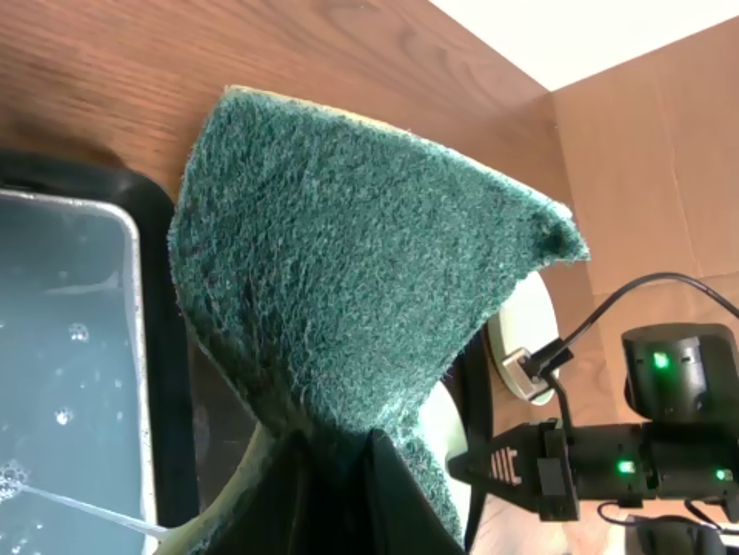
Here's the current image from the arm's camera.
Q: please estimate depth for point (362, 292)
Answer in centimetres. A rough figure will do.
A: ~9 centimetres.
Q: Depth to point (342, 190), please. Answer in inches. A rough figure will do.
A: ~3 inches.
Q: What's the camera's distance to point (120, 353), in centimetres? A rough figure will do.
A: ~25 centimetres.
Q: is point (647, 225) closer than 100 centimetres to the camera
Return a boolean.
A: True
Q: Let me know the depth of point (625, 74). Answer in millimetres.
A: ~884 millimetres.
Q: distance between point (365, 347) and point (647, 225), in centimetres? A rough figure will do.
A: ~90 centimetres.
